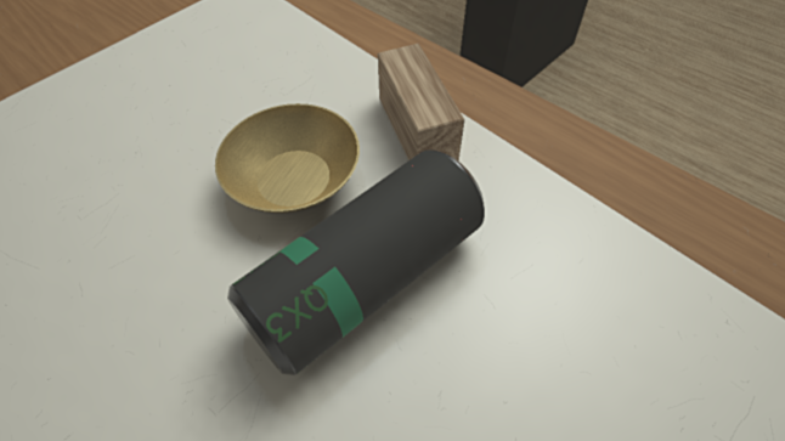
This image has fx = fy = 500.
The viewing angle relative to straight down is 36 degrees.
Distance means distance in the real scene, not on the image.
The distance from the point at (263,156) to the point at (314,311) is 15 cm.
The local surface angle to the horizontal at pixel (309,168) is 0 degrees.
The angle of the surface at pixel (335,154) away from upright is 46 degrees.
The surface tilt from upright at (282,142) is 48 degrees.
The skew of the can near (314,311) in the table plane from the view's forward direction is 49 degrees.
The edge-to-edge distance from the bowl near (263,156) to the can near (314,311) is 2 cm.
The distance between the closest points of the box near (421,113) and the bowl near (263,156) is 3 cm.
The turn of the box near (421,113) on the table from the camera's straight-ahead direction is 18 degrees.
